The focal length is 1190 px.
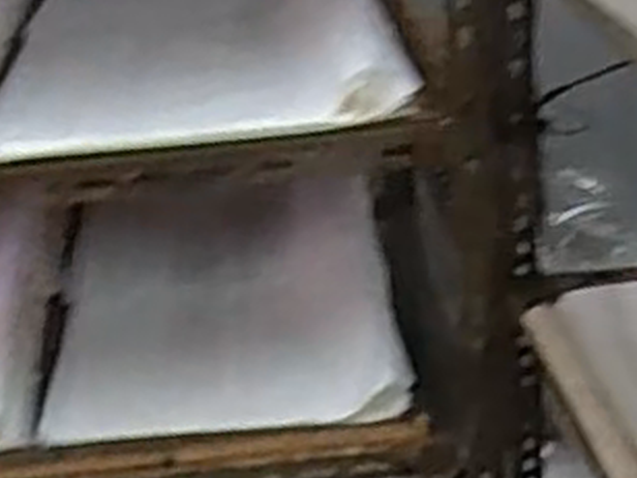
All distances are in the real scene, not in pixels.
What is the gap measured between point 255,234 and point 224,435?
33.0 centimetres

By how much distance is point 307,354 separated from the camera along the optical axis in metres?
1.22

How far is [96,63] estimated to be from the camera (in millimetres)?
1191

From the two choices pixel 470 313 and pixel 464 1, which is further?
pixel 470 313

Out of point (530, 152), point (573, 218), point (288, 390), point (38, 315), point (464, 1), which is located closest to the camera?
point (464, 1)

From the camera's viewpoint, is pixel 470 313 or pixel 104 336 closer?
pixel 470 313

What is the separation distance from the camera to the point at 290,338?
1.25 metres

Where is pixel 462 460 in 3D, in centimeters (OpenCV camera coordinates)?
(13.4, 20.7, 115.0)

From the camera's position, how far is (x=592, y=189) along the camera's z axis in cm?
172.3

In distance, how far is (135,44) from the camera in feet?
4.08

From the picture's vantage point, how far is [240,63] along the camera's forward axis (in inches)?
45.96

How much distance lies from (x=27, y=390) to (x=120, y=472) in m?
0.13

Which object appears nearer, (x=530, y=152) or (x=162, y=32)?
(x=530, y=152)

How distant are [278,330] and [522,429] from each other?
267 mm

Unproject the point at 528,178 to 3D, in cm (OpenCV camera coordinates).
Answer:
(18.7, -5.4, 107.7)

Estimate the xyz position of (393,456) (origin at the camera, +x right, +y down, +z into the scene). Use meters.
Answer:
(0.071, 0.207, 1.167)

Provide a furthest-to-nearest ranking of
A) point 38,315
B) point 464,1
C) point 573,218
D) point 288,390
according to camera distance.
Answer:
point 573,218 → point 38,315 → point 288,390 → point 464,1

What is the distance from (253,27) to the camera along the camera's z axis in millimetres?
1245

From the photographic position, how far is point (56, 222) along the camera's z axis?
58.91 inches

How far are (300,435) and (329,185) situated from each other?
0.42 meters

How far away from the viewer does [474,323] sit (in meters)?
1.10

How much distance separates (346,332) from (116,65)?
0.35 meters

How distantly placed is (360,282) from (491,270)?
0.21 meters
